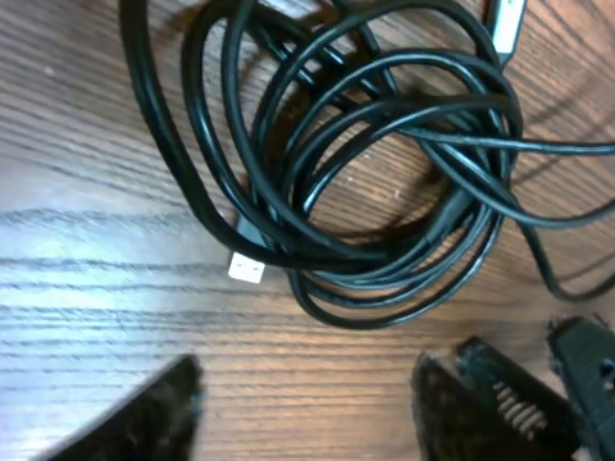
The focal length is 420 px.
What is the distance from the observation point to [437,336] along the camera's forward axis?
0.21 m

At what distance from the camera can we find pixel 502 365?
217 mm

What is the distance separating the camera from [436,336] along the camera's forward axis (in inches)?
8.34

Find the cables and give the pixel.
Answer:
(377, 167)

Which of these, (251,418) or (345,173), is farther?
(251,418)

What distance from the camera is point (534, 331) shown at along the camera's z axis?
238mm

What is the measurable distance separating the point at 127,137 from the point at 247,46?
0.04m

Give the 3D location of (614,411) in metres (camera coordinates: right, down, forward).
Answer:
(0.096, 0.057, 0.127)

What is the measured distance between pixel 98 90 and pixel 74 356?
9.7 cm

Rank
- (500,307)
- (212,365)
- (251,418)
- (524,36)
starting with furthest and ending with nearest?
(500,307) > (251,418) > (212,365) > (524,36)

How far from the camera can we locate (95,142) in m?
0.12

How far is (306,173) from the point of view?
13.5cm

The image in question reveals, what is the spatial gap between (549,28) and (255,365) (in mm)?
178

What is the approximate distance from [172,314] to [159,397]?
9.2cm

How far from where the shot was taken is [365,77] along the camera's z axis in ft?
0.42

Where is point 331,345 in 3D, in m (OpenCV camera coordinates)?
(0.011, 0.053, 0.192)

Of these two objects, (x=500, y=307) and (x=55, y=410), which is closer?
(x=55, y=410)

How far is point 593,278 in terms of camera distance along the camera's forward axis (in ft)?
0.76
